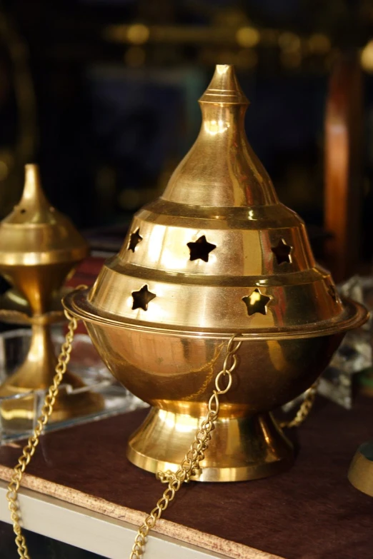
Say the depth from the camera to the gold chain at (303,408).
The estimated depth of the gold chain at (303,408) from the camera is 67.8 cm.

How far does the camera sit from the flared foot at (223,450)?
The scene depth at the flared foot at (223,450) is 60.7 cm.

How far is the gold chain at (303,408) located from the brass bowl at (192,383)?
The Euclidean distance from the gold chain at (303,408) to the brass bowl at (192,383) measures 10.7 cm.

